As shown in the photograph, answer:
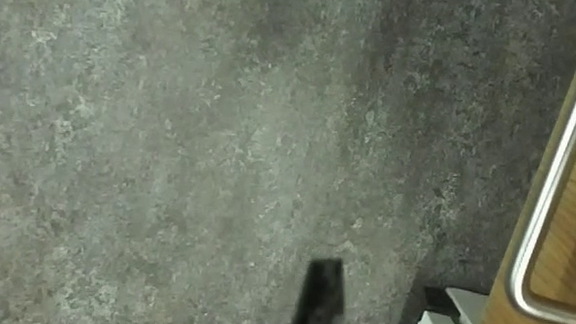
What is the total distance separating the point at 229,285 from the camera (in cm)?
107.0

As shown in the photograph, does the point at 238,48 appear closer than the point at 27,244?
Yes

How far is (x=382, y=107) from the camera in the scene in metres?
1.003

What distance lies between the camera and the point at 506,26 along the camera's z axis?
0.971m

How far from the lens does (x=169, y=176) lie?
3.389 feet

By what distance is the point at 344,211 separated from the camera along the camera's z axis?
1.040 metres

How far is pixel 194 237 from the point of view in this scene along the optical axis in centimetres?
105.3

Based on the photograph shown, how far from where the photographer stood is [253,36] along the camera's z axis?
984 mm

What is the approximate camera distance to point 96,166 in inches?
40.61

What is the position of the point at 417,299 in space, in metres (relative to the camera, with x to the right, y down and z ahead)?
(0.199, 0.211, 1.070)

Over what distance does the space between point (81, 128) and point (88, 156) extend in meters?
0.040

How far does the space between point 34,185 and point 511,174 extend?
675mm

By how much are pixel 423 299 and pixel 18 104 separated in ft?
2.071

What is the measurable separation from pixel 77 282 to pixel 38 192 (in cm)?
14.1

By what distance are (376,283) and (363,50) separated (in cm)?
34.9

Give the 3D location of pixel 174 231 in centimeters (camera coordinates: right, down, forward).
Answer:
(-16.0, 10.1, 105.2)

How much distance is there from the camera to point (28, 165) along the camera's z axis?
1.032m

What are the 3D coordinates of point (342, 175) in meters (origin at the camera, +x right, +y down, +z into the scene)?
(0.080, 0.019, 1.028)

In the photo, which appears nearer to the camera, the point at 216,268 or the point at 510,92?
the point at 510,92

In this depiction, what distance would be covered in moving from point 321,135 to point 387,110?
100mm
